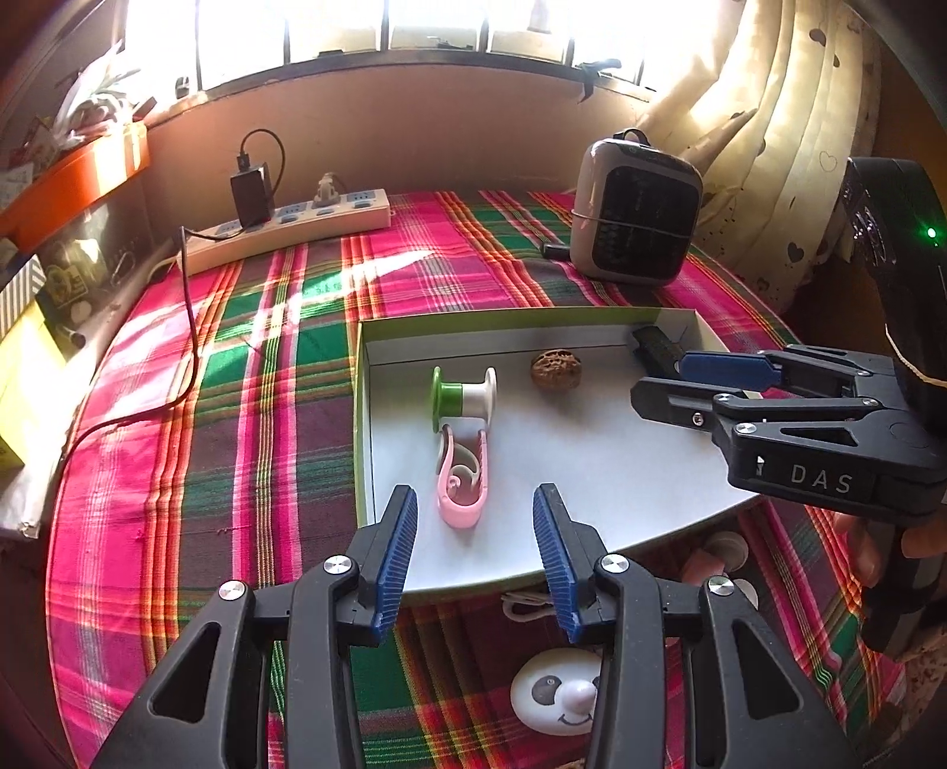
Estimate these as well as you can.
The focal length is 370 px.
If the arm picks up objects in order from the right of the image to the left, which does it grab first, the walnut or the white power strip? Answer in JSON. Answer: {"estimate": "the walnut"}
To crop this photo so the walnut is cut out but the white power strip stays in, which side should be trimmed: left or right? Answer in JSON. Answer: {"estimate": "right"}
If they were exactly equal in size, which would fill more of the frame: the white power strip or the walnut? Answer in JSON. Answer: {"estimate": "the walnut"}
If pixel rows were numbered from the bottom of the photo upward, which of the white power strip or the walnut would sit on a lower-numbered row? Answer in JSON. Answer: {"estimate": "the walnut"}
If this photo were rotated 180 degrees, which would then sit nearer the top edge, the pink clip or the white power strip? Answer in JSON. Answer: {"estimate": "the pink clip"}
